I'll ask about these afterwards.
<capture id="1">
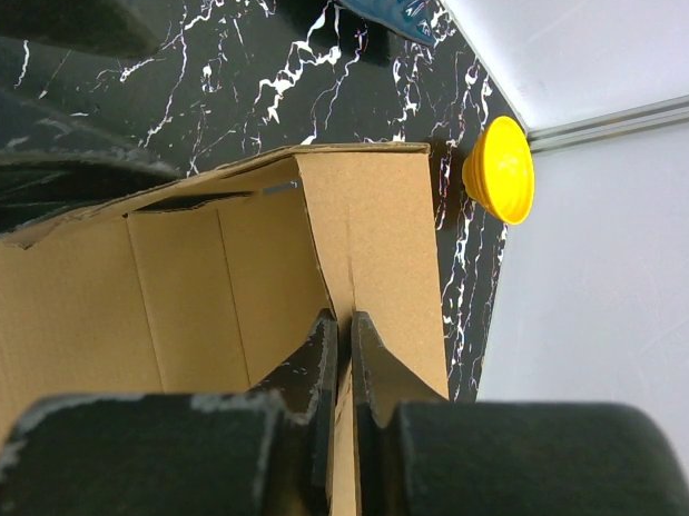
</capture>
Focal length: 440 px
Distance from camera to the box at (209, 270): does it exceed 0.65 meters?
No.
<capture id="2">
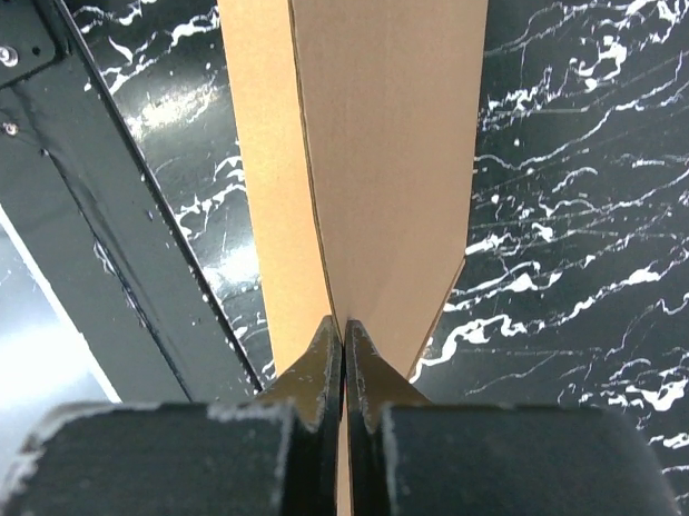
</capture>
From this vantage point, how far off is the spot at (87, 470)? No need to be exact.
0.03 meters.
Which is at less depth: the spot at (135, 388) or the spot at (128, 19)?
The spot at (128, 19).
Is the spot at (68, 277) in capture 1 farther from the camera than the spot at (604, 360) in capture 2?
No.
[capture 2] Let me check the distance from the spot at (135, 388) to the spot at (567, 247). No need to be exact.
0.41 meters.
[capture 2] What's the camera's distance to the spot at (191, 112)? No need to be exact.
0.35 meters.
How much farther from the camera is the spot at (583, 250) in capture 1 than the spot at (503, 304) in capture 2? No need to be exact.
0.20 meters.
